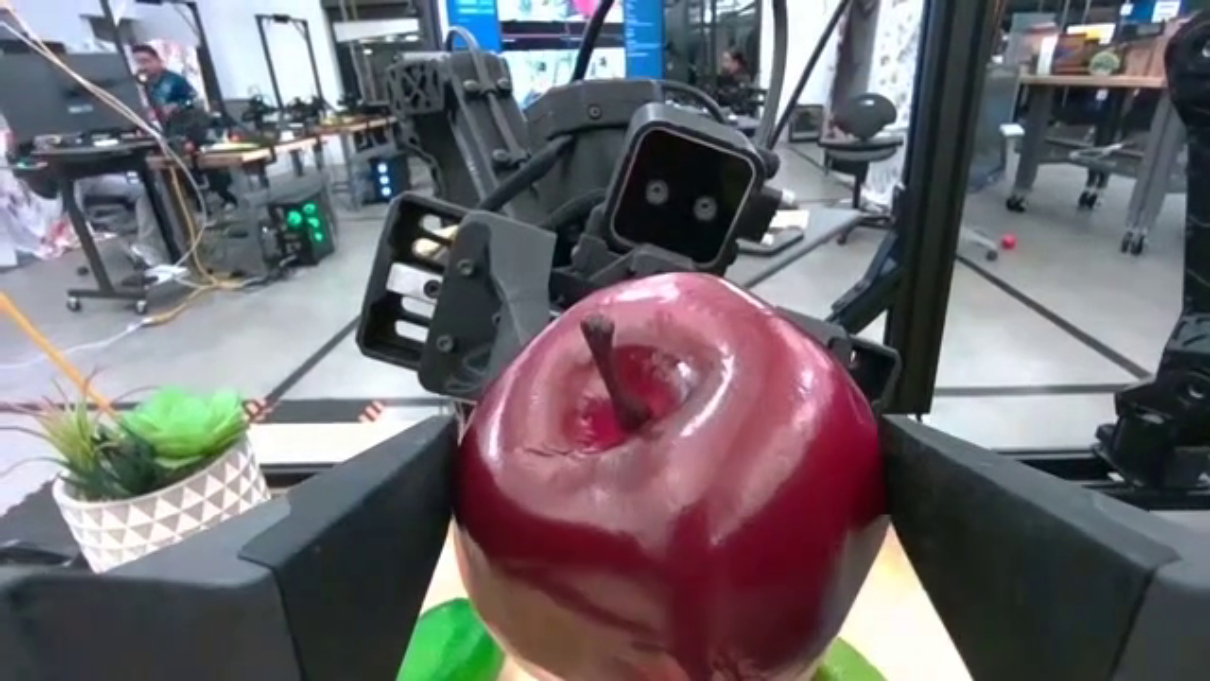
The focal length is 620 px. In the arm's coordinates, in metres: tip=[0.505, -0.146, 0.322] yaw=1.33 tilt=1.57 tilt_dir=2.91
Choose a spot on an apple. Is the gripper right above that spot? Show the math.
Apple: at (670, 507)
Spot straight below the gripper: (666, 453)
Error right in the picture ≈ -0.001 m
Error up in the picture ≈ -0.026 m
Picture right, in the arm's axes = (cos(yaw), sin(yaw)) = (cos(1.33), sin(1.33)) = (0.238, 0.971)
Picture up, in the arm's axes = (-sin(yaw), cos(yaw)) = (-0.971, 0.238)
Move = error right × picture right + error up × picture up = -0.001 × (0.238, 0.971) + (-0.026) × (-0.971, 0.238) = (0.025, -0.007) m
Target = tip + move = (0.505, -0.146) + (0.025, -0.007) = (0.530, -0.153) m
Length of the move = √(0.025² + (-0.007)²) = 0.026 m
Lined up (within 0.02 m)? 0.026 ≥ 0.02, so no
